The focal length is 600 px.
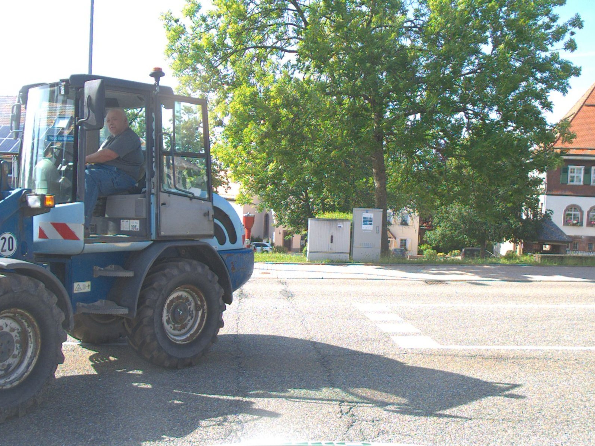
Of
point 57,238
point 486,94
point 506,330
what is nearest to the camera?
point 57,238

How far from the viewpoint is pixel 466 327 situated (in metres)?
8.26

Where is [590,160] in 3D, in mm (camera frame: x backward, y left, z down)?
(-57226, -27830, -5656)

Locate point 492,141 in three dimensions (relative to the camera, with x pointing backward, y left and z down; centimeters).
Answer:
(-1537, -499, -198)

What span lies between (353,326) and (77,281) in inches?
150

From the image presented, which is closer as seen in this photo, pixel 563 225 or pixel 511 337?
pixel 511 337

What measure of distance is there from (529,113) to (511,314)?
28.4 ft

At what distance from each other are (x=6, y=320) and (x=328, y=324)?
188 inches

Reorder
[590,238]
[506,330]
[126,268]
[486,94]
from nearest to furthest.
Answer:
[126,268]
[506,330]
[486,94]
[590,238]

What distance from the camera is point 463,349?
6.94m

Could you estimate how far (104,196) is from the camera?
569 centimetres

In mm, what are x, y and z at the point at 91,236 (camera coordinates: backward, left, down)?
(-5413, 1860, 119)

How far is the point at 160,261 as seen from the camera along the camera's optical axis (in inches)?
224

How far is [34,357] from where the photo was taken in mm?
4697

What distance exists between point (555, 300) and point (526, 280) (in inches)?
120

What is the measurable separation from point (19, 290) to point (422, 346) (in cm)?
450

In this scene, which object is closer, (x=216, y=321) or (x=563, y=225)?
(x=216, y=321)

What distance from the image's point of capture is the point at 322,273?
13853mm

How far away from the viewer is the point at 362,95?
1852 centimetres

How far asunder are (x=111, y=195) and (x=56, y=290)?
118 cm

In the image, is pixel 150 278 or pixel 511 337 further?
pixel 511 337

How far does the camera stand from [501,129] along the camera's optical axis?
1698cm

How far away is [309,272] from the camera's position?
1396cm
